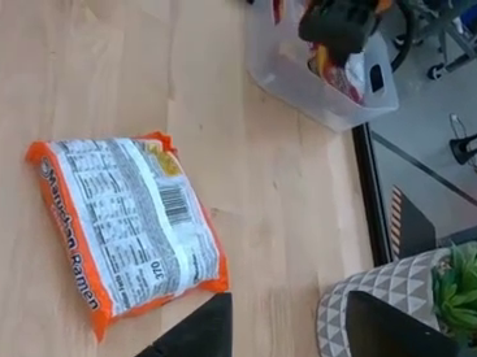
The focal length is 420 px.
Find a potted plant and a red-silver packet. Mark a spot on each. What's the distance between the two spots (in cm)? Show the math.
Potted plant: pixel (410, 288), depth ≈ 35.0 cm
Red-silver packet: pixel (128, 234), depth ≈ 28.0 cm
Difference in the image plane ≈ 22.0 cm
Depth difference = 35.0 - 28.0 = 7.0 cm
Total distance = √(difference in the image plane² + depth difference²) = √(22.0² + 7.0²) = 23.1 cm
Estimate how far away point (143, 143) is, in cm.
32.6
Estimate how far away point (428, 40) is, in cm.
378.7
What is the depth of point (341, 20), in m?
0.321
